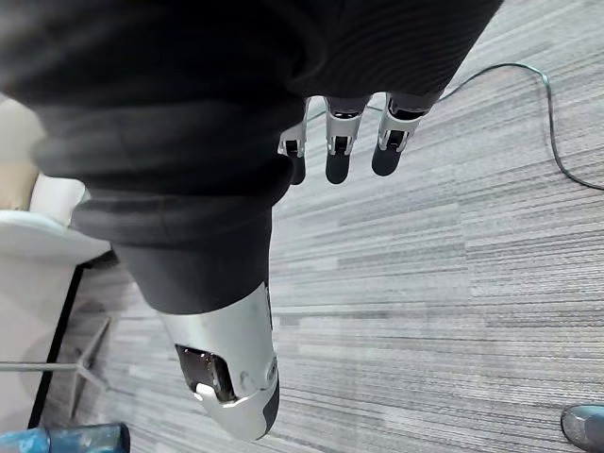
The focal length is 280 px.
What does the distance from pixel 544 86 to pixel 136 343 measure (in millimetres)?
1558

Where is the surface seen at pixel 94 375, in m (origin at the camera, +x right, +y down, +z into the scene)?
(-0.899, 0.624, 1.276)

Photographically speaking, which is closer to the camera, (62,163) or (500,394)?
(62,163)

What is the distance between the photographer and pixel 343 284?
715 millimetres

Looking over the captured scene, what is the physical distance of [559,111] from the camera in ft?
1.830

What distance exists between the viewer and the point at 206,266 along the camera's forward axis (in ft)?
0.173

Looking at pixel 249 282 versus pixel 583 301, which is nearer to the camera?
pixel 249 282

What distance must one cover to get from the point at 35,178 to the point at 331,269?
162.2 cm

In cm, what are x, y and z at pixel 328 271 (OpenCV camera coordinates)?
(9.2, 9.1, 75.4)

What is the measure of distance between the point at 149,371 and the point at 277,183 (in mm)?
1283

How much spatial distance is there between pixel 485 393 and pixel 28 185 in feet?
6.410

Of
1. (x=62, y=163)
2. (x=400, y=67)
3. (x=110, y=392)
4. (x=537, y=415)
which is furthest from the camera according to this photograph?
(x=110, y=392)

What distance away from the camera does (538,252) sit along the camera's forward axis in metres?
0.510

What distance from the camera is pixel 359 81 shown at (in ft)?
0.231

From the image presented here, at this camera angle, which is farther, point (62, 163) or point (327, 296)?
point (327, 296)

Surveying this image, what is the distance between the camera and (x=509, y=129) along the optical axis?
60.5cm

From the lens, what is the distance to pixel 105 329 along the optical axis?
141.4cm

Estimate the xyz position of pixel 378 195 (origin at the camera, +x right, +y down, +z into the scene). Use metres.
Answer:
(0.220, -0.107, 0.739)

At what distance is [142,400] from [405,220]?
3.667 ft

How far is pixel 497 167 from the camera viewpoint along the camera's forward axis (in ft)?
1.947

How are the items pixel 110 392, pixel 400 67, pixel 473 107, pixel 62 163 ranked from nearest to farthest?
pixel 62 163 → pixel 400 67 → pixel 473 107 → pixel 110 392

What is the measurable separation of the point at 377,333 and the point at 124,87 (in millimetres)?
665

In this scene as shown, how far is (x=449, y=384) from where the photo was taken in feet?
1.719
